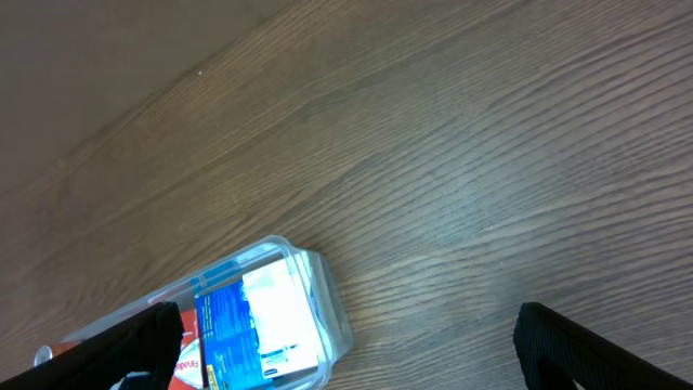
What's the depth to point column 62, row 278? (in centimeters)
56.6
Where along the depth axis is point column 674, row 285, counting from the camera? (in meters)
0.282
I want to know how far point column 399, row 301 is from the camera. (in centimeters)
36.0
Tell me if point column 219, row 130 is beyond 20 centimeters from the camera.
yes
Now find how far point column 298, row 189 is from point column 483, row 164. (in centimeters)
21.1
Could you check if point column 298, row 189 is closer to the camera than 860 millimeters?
yes
